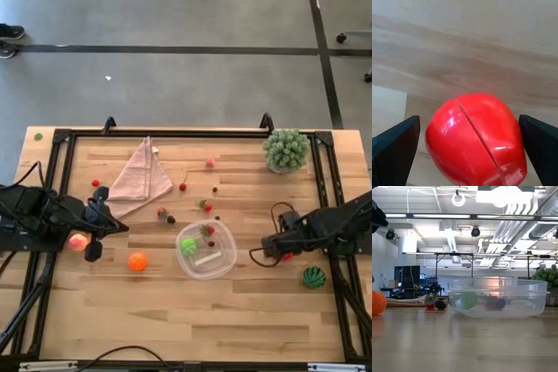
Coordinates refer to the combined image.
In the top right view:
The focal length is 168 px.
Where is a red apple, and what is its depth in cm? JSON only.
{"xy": [475, 137], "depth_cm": 8.5}
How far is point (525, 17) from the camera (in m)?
0.112
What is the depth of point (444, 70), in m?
0.128
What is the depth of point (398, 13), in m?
0.121
